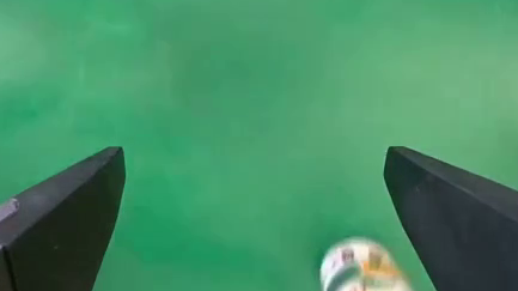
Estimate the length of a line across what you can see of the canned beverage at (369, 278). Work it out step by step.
Physical size: about 5.6 cm
Endpoints: (321, 278), (404, 278)
Apparent size = 404 - 321 = 83 px
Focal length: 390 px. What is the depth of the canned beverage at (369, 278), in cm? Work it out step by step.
Distance from the camera = focal length * physical size / apparent size = 390 * 5.6 / 83 = 26.3 cm
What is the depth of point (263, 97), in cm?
28.0
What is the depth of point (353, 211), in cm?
29.2
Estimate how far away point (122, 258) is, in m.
0.312
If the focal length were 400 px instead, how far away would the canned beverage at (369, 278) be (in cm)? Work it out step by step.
Distance from the camera = focal length * physical size / apparent size = 400 * 5.6 / 83 = 27.0 cm
